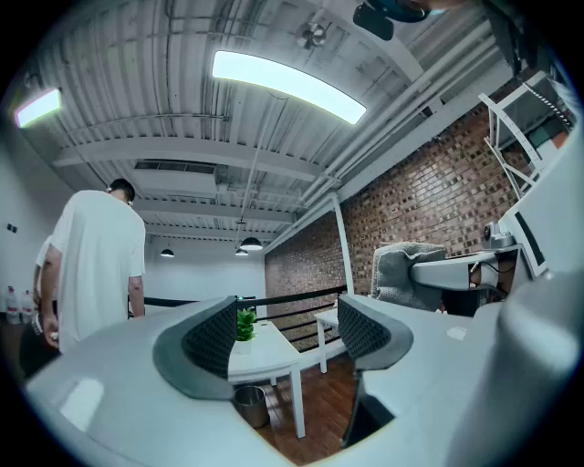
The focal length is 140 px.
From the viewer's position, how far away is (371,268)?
68.02 inches
